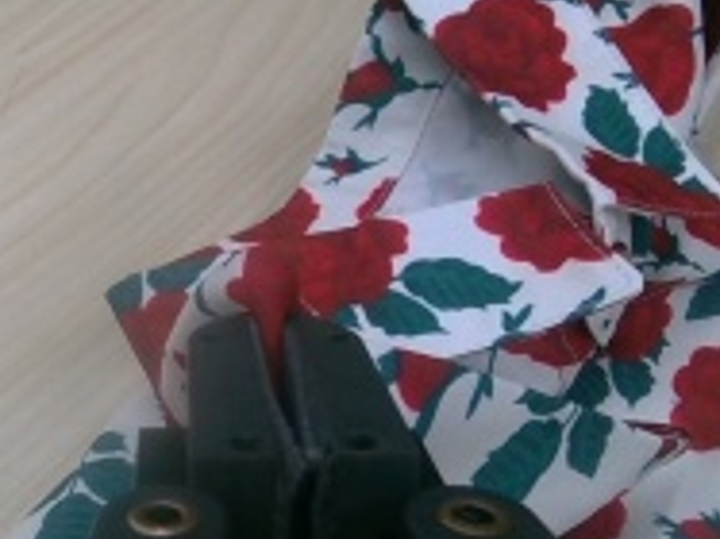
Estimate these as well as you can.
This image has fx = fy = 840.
Question: What's the depth to the spot at x=371, y=440 (m)? No need to be exact.
Answer: 0.08 meters.

Question: Which one is closer up, the spot at x=155, y=471 or the spot at x=433, y=82?
Answer: The spot at x=155, y=471.

Question: Is distance camera to the spot at x=329, y=325 smaller than 0.05 meters?
Answer: No.

Question: Which is farther away in this picture, the spot at x=698, y=25 or the spot at x=475, y=367?
Answer: The spot at x=698, y=25.

Question: Not the pixel distance, the real one: how far is the spot at x=698, y=25 from the spot at x=371, y=440 (m)? No need to be exact.
Answer: 0.19 meters.

Question: Find the depth of the spot at x=529, y=167. Measure in m. No need to be exact.
Answer: 0.22 meters.

Question: If I drew a straight line from the spot at x=155, y=471 to the spot at x=475, y=367, how long would it be (m)? No need to be exact.
Answer: 0.11 meters.

